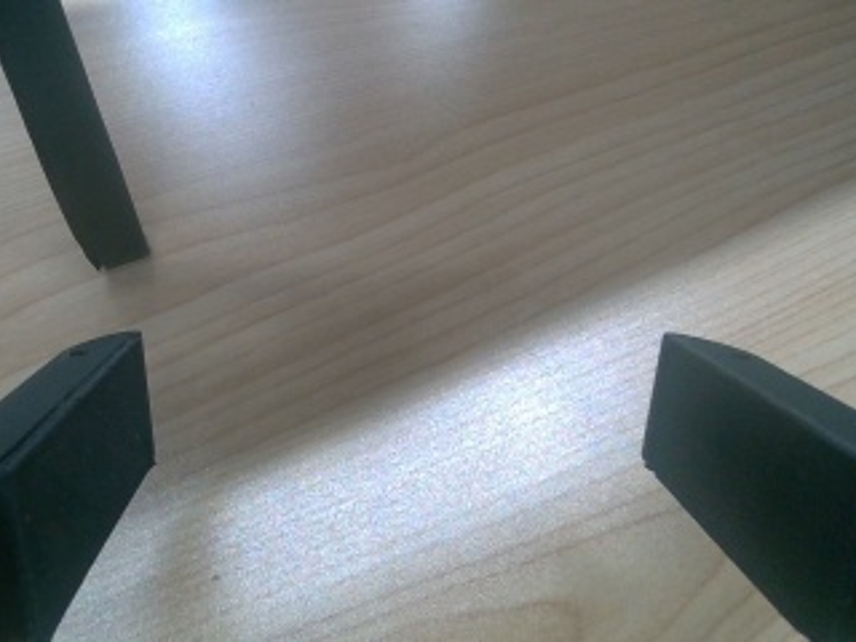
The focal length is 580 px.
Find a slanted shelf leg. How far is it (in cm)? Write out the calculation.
Pixel: (73, 156)
Endpoints: (33, 139), (97, 111)
Size in the image = sqrt((97 - 33)^2 + (139 - 111)^2) = 70 px
Real size: about 1.4 cm
Distance from the camera = focal length * real size / size in the image = 580 * 1.4 / 70 = 11.6 cm
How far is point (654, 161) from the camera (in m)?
0.180
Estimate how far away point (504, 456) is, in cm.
12.1
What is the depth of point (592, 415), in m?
0.127
